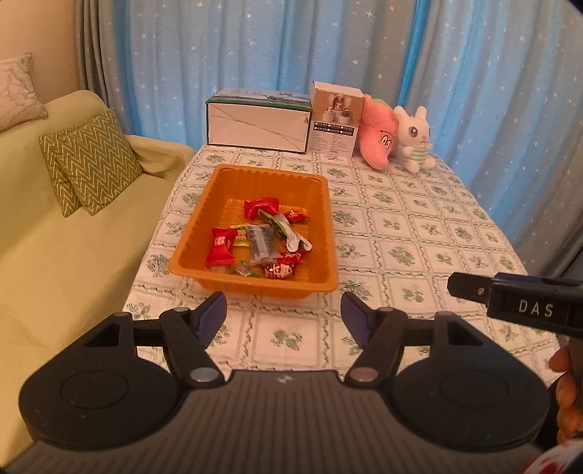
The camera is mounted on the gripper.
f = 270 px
When you look at this picture and think about how far things are from the camera, which would you say is nearer, the green floral cloth at pixel (419, 233) or the white rabbit plush at pixel (415, 140)?
=> The green floral cloth
Compute the depth difference, the patterned cushion at pixel (91, 160) minus the surface at (212, 220).
=> 45.8 centimetres
Report the depth value at the white-green wrapper at pixel (293, 233).
=> 44.9 centimetres
Which object has the greater depth, the pink plush at pixel (379, 136) or the orange plastic tray at pixel (316, 204)?
=> The pink plush
is the surface at (70, 211) behind the white box at pixel (257, 126) depth-wise
=> Yes
